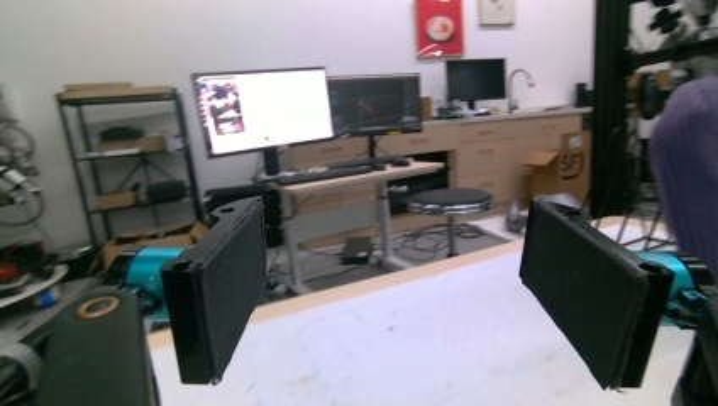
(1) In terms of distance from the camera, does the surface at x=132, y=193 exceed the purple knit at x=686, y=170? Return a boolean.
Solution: True
